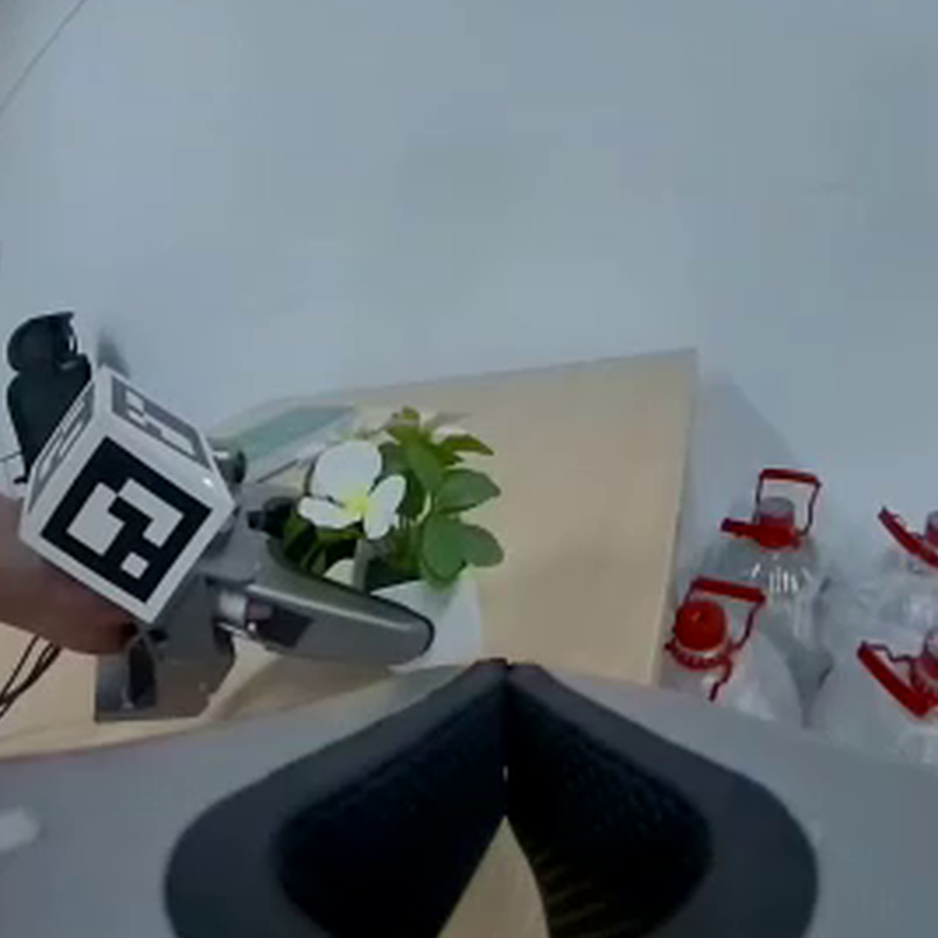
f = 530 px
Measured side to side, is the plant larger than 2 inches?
yes
